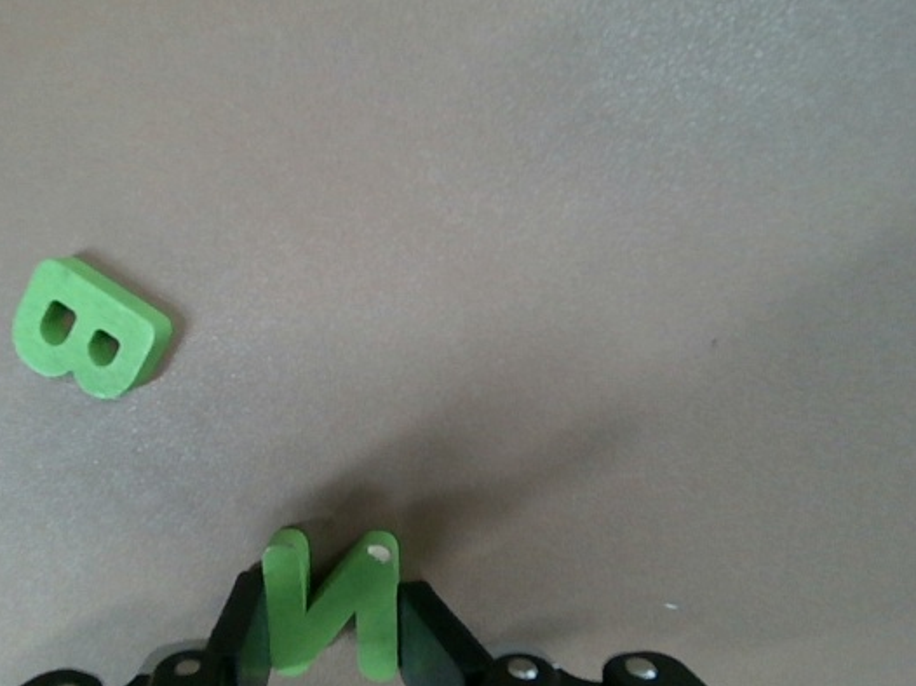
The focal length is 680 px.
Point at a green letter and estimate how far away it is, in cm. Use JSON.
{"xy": [363, 589], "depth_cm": 14.3}
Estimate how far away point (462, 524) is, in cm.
14.7
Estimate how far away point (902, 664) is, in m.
0.137
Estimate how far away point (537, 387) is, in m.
0.140
